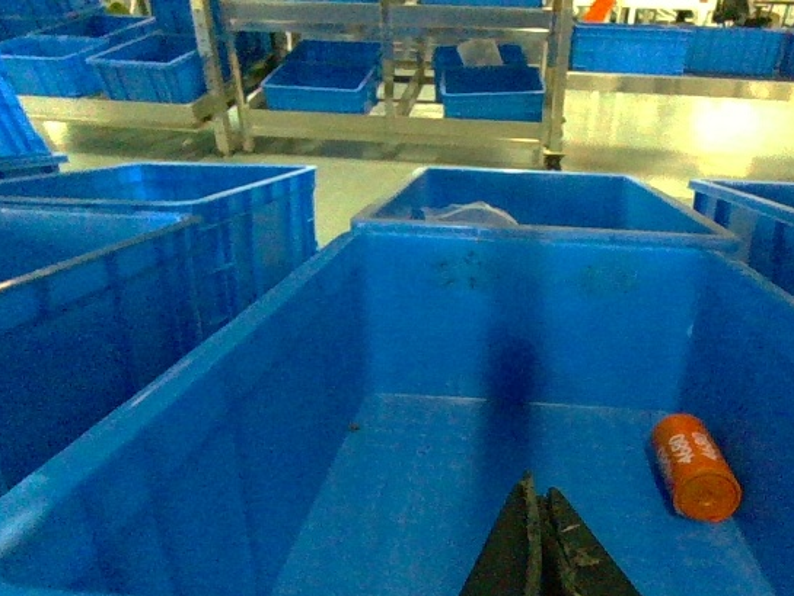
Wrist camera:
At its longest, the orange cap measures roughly 8.9 cm.
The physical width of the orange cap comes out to 4.6 cm.
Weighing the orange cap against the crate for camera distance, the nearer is the crate.
